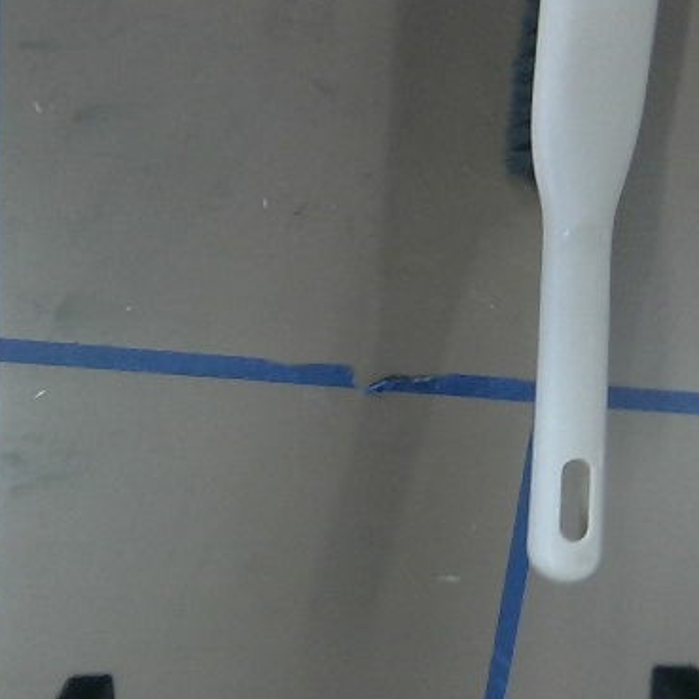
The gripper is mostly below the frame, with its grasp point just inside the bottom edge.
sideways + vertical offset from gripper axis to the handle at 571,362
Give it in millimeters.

Right 77 millimeters, then up 46 millimeters

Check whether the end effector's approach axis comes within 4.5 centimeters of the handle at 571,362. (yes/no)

No

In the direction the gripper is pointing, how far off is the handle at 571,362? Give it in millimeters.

About 154 millimeters

